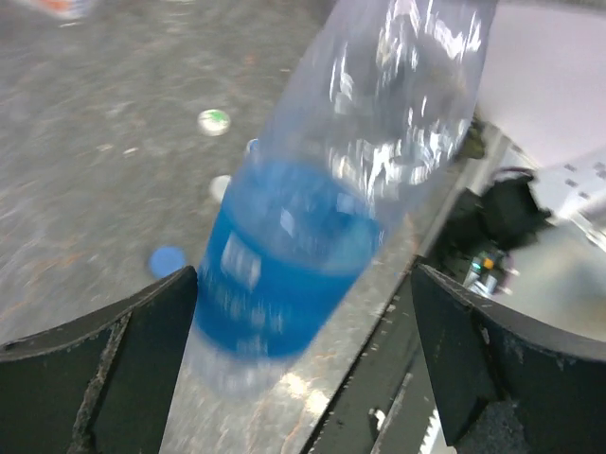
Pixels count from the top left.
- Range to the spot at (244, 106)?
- 50.4 centimetres.
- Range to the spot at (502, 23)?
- 61.5 centimetres.
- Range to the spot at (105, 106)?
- 42.3 centimetres.
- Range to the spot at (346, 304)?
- 45.3 centimetres.
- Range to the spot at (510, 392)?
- 7.8 centimetres.
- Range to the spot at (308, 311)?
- 13.2 centimetres.
